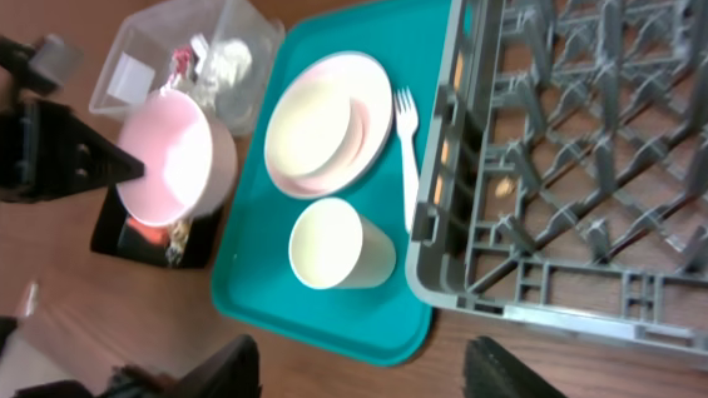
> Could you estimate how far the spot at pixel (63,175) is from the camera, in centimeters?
32.0
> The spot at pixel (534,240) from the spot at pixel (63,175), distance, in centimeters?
36.9
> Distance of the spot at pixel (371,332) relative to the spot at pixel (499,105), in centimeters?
24.5
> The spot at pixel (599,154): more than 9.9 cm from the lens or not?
Yes.
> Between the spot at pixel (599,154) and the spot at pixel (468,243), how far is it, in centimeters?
13.0
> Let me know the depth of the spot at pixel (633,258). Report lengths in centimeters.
28.8
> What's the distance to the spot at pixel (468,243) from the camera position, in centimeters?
34.6
